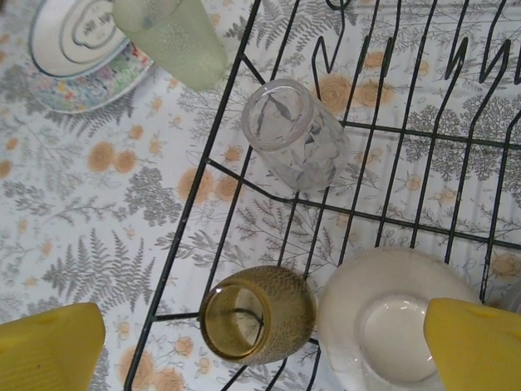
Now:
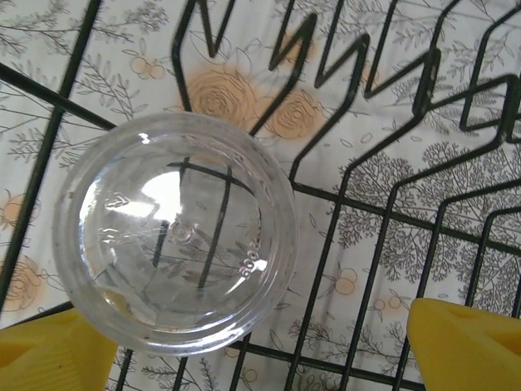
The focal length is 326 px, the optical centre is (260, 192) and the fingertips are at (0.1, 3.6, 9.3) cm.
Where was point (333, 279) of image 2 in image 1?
[404, 181]
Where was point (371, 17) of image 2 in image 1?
[420, 36]
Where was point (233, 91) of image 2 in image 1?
[339, 87]
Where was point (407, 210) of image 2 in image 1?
[454, 138]
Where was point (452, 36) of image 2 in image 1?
[478, 34]
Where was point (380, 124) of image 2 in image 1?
[431, 91]
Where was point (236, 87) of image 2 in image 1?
[341, 84]
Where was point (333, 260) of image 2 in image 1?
[403, 170]
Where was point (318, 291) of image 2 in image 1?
[394, 188]
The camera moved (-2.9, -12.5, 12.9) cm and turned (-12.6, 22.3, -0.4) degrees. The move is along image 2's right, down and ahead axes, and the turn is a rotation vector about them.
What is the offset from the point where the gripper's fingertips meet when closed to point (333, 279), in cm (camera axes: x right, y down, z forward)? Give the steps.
Same point in image 1: (404, 181)
Lens distortion: small
With the camera's turn undone = (404, 181) rotated by (12.6, -22.3, 0.4) degrees = (271, 111)
Parallax in y = 111 - 279 = -168 px
Pixels from centre = 111 - 192 = -81 px
Depth = (focal length * move down - pixels from centre * move ahead) / parallax = (326 * (-12.5) - (-81) * 12.9) / (-168) = (-4075 - (-1044.9)) / (-168) = -3030.1 / (-168) = 18.0 cm
Right of the camera = (x - centre x) * depth / focal length = (333 - 260) * 18.0 / 326 = 4.0 cm
Down from the camera = (y - centre y) * depth / focal length = (279 - 192) * 18.0 / 326 = 4.8 cm
From the fingertips = (right, down, depth) - fingertips = (4.0, 4.8, 18.0) - (0.1, 3.6, 9.3) = (3.9, 1.2, 8.7) cm
Would the fingertips close on that exact spot? no
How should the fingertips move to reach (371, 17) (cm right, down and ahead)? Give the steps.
Same point in image 1: (420, 36)
Lens distortion: small
With the camera's turn undone = (420, 36) rotated by (12.6, -22.3, 0.4) degrees = (294, -39)
Parallax in x = 294 - 371 = -77 px
Pixels from centre = 294 - 260 = 34 px
Depth = (focal length * move right - pixels from centre * move ahead) / parallax = (326 * (-2.9) - 34 * 12.9) / (-77) = (-945.4 - 438.6) / (-77) = -1384 / (-77) = 18.0 cm
Right of the camera = (x - centre x) * depth / focal length = (371 - 260) * 18.0 / 326 = 6.1 cm
Down from the camera = (y - centre y) * depth / focal length = (17 - 192) * 18.0 / 326 = -9.7 cm
From the fingertips = (right, down, depth) - fingertips = (6.1, -9.7, 18.0) - (0.1, 3.6, 9.3) = (6.0, -13.3, 8.7) cm
Would the fingertips close on that exact spot? no
